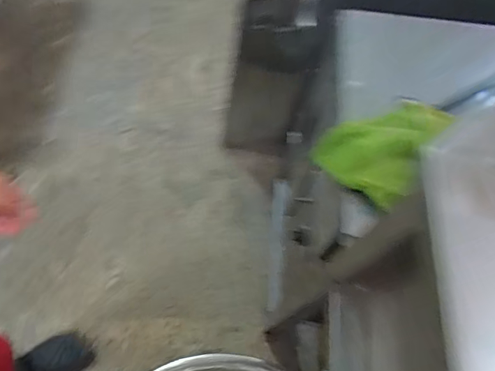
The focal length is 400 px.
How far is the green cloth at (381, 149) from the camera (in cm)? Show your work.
Endpoints: (438, 109), (376, 206)
True span ~ 15.4 cm
Span in the image = sqrt((438 - 376)**2 + (206 - 109)**2) = 115 px
Depth = focal length * true span / span in the image = 400 * 15.4 / 115 = 53.6 cm
